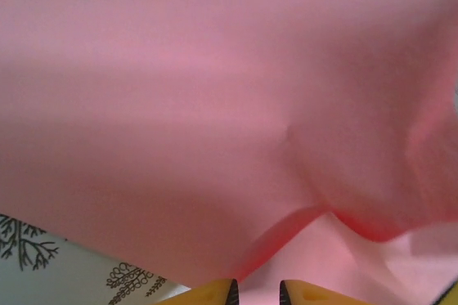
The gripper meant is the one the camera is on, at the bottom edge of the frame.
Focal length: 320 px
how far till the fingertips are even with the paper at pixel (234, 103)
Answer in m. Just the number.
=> 0.038
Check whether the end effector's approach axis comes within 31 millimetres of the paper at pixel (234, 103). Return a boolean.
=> False
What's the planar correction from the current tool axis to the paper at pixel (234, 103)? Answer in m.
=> 0.008 to the left, 0.047 up
